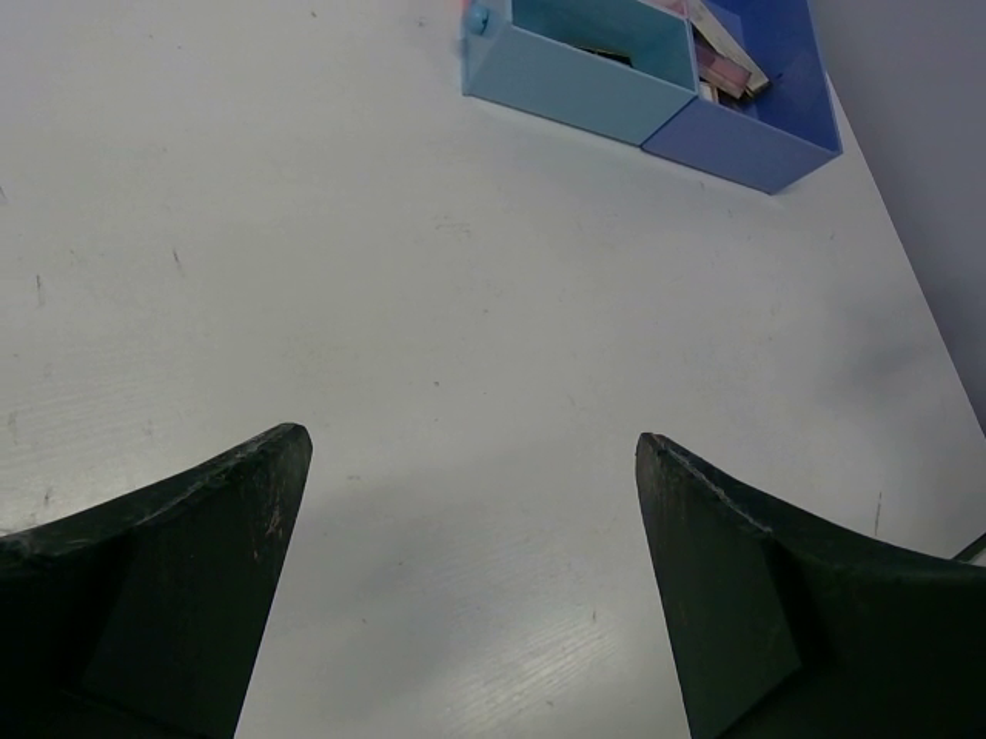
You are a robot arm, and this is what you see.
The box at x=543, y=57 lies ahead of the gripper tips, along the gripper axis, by 35.6 cm.
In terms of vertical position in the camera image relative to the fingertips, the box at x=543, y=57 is further up.
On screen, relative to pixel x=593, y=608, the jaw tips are higher.
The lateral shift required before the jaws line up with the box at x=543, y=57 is 3.8 cm to the right.
